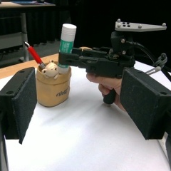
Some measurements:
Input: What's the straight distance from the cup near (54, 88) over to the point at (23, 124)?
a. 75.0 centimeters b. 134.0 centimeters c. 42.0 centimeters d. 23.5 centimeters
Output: d
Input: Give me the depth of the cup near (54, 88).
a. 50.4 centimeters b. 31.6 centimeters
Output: b
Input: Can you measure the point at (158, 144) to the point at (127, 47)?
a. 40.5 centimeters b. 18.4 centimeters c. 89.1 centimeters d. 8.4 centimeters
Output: b
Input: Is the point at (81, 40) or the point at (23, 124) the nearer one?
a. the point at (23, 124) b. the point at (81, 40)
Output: a
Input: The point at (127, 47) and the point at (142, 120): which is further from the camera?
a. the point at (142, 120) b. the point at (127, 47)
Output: b
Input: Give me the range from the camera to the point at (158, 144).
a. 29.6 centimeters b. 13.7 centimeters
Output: a
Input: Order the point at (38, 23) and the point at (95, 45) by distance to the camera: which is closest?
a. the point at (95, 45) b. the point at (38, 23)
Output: a
